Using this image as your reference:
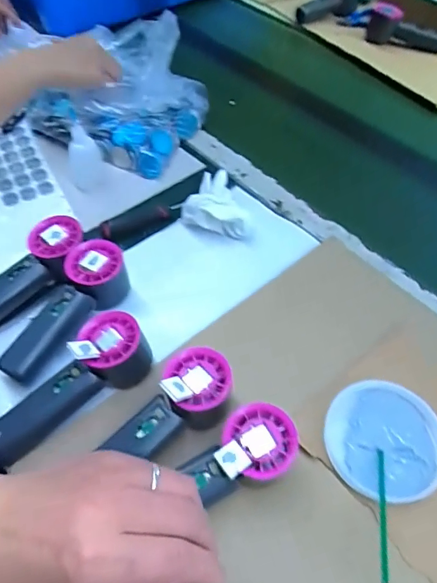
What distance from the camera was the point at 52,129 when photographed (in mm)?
634

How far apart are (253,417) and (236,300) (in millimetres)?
162

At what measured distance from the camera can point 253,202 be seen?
0.57 meters

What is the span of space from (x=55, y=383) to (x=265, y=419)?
18.3 cm

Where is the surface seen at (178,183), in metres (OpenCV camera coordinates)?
(-0.055, -0.149, 0.602)

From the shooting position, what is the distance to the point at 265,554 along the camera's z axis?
13.25 inches

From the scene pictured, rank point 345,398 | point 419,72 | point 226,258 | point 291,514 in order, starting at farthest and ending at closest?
point 419,72
point 226,258
point 345,398
point 291,514

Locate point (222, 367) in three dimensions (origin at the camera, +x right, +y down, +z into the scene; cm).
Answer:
(0.4, 6.6, 37.0)

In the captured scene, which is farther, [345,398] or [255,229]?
[255,229]

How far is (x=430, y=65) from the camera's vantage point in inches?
34.19

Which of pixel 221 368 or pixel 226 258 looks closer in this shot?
pixel 221 368

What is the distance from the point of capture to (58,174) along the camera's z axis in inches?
23.65

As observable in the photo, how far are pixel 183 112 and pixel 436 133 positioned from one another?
1.529 ft

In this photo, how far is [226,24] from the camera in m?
1.00

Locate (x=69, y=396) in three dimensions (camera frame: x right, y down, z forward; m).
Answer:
(-0.131, 0.092, 0.381)

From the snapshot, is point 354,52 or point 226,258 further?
point 354,52

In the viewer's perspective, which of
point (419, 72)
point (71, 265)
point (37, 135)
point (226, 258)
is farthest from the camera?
point (419, 72)

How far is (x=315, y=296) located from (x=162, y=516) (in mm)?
471

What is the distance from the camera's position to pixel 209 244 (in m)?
0.53

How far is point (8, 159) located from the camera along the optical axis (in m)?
0.62

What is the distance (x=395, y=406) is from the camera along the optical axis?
38.8cm

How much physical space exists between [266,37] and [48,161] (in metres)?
0.64

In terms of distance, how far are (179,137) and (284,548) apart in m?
0.54
